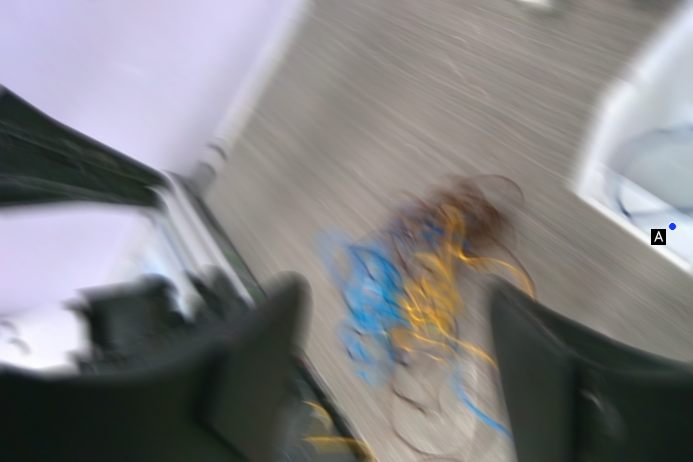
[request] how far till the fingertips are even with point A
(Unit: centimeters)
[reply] 5.8 cm
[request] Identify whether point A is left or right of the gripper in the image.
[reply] right
